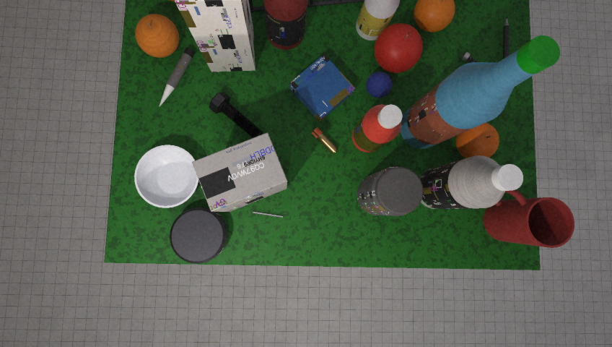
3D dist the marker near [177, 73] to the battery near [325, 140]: 0.266m
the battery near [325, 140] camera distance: 0.604m
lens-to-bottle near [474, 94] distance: 0.413m
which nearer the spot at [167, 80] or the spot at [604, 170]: the spot at [167, 80]
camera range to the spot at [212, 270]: 1.378m
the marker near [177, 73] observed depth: 0.600m
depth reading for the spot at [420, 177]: 0.609m
